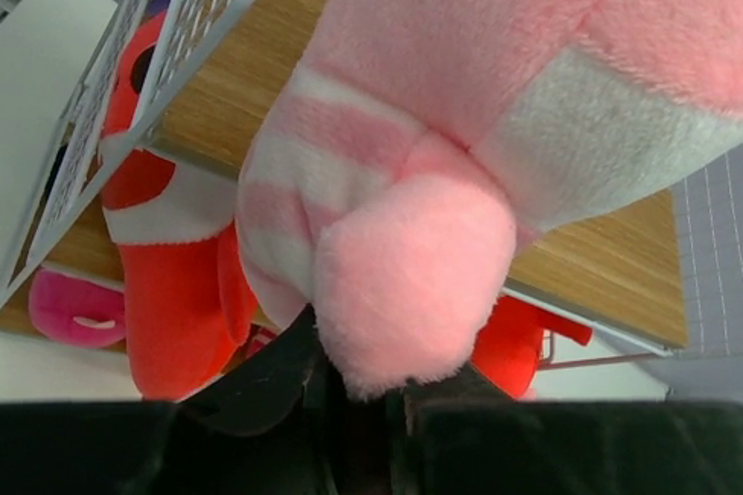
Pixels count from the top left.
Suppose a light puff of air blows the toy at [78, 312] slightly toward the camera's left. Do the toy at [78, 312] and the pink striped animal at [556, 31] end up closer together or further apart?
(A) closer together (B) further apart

(B) further apart

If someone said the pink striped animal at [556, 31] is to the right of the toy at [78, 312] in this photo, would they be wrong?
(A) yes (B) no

(B) no

